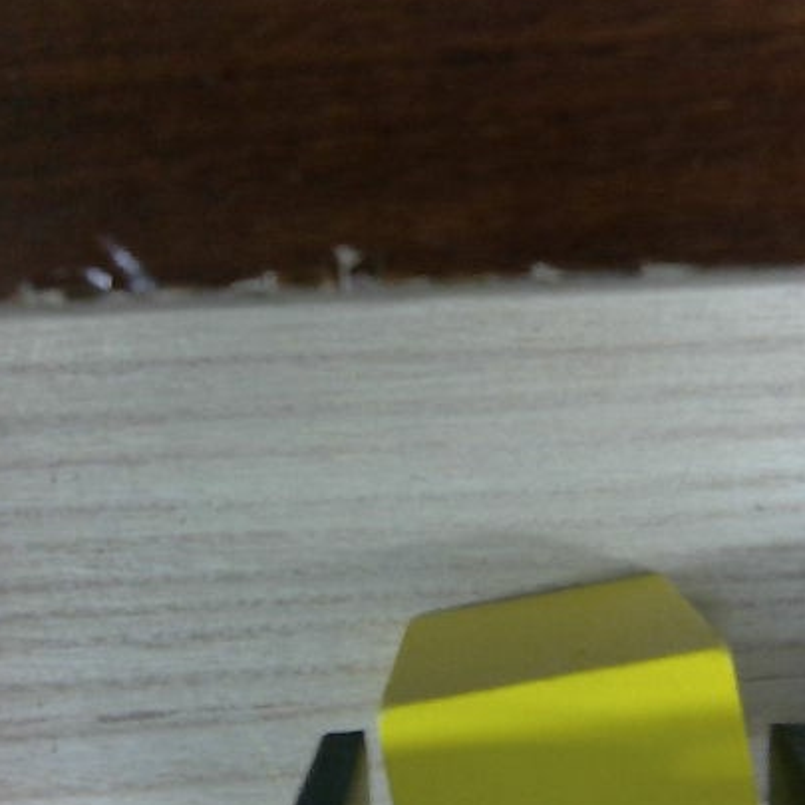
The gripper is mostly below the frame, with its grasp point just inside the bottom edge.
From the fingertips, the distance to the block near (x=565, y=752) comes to 4 centimetres.
